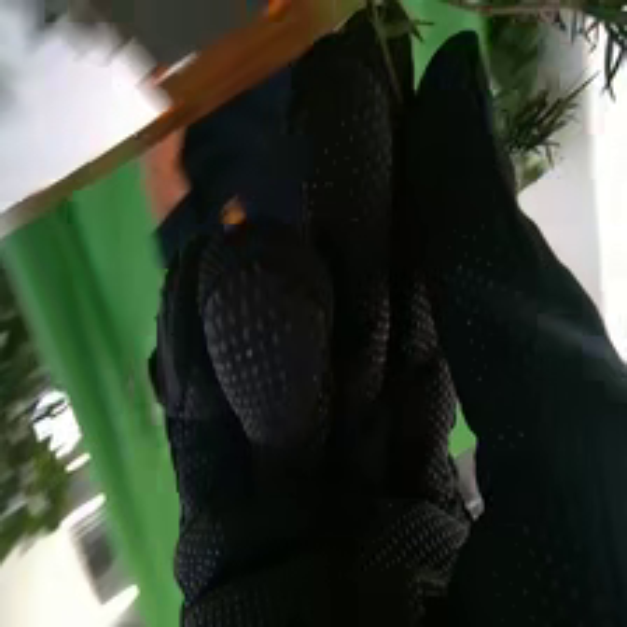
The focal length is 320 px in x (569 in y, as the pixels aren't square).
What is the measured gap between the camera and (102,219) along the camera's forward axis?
1275 millimetres

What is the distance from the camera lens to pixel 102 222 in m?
1.275

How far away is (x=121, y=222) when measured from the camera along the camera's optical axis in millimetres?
1289

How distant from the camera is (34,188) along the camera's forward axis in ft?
1.074

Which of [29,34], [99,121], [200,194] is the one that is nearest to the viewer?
[29,34]

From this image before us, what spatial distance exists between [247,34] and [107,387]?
132.6cm

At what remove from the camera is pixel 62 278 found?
1209mm

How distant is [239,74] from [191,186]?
0.349 metres

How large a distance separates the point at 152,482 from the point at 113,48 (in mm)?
1431

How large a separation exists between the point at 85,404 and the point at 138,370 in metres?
0.208

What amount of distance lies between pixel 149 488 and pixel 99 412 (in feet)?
0.928

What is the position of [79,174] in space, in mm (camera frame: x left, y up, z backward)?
(267, 87, -354)

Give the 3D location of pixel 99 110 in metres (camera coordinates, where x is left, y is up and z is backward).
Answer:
(0.191, 0.100, -0.276)

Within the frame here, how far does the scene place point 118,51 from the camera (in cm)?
22.8

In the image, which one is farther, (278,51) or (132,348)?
(132,348)

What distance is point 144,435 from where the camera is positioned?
53.85 inches

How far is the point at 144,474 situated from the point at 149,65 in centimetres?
139.7

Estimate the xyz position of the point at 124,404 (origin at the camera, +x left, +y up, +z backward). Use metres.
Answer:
(0.813, -0.222, -1.330)

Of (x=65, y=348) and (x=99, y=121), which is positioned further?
(x=65, y=348)

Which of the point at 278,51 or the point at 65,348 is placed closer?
the point at 278,51

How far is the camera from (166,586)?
153.9 centimetres

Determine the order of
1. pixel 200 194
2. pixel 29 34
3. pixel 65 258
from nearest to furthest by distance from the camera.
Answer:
pixel 29 34 < pixel 200 194 < pixel 65 258

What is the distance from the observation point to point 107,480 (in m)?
1.350
